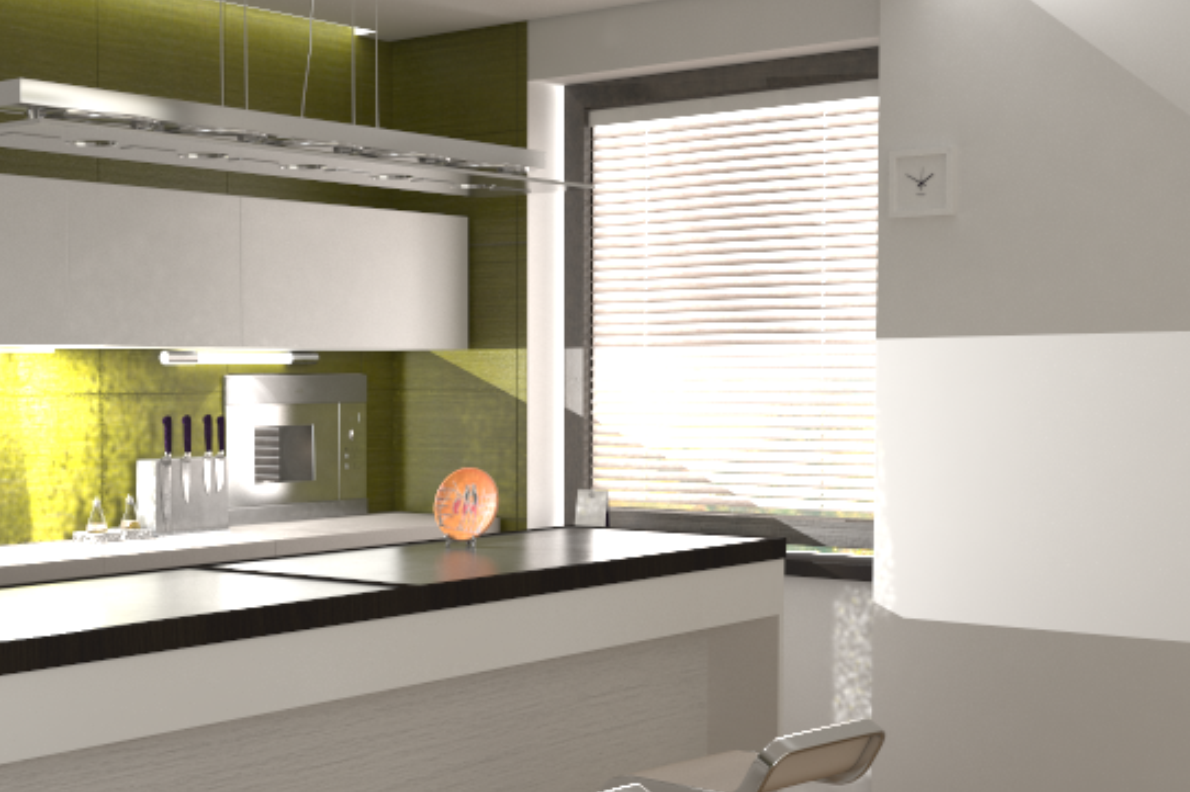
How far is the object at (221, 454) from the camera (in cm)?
577.7
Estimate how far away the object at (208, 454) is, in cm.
574.0
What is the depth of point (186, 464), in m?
5.668
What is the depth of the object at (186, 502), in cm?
572.8
